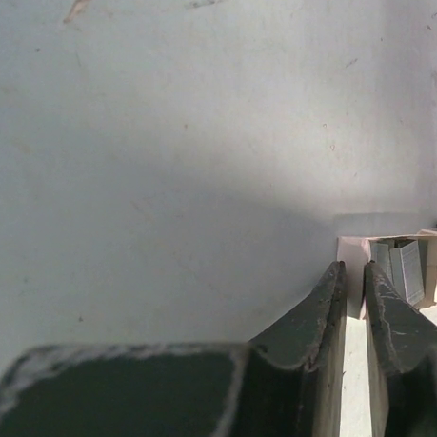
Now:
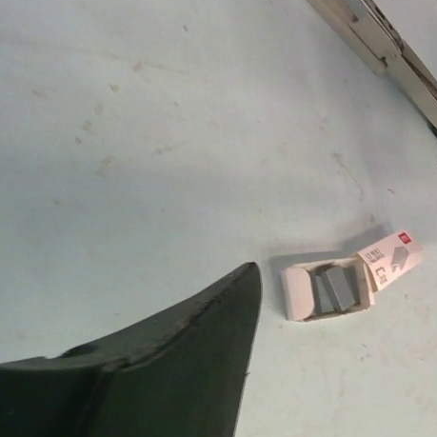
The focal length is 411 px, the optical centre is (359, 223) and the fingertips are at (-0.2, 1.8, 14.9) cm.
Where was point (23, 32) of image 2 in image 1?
out of view
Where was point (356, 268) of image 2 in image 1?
[429, 248]
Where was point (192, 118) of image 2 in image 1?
out of view
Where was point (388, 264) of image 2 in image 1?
out of view
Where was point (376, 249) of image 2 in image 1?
out of view
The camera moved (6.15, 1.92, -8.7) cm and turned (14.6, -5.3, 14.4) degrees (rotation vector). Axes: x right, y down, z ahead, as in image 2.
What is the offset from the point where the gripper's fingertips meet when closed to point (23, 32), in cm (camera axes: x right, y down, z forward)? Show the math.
In image 1: out of view, so can't triangulate
Depth by eye ≈ 18.4 cm
Right of the camera ≈ -15.2 cm
Down from the camera ≈ -8.6 cm
From the fingertips = (right, down, depth) - fingertips = (-15.2, -8.6, 18.4) - (-0.2, 1.8, 14.9) = (-15.0, -10.4, 3.5) cm
Between the fingers? no
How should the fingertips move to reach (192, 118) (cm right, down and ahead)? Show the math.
In image 1: out of view, so can't triangulate
Depth by eye ≈ 23.0 cm
Right of the camera = (x - centre x) · depth / focal length = (192 - 359) · 23.0 / 411 = -9.3 cm
Down from the camera = (y - centre y) · depth / focal length = (118 - 223) · 23.0 / 411 = -5.9 cm
From the fingertips = (right, down, depth) - fingertips = (-9.3, -5.9, 23.0) - (-0.2, 1.8, 14.9) = (-9.1, -7.7, 8.1) cm
Between the fingers? no
